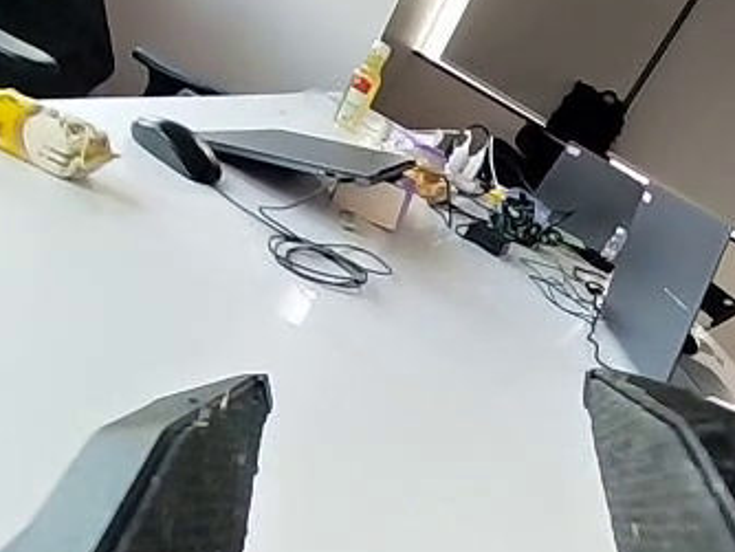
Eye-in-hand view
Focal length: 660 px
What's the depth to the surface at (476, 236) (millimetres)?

1147 millimetres.

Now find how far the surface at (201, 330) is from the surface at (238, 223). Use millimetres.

240 millimetres or so.

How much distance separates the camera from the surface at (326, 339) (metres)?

Somewhere near 0.53 metres.

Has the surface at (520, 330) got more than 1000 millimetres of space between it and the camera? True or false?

false

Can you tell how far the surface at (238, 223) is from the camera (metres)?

Looks like 0.67 metres.

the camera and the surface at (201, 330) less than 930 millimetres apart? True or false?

true

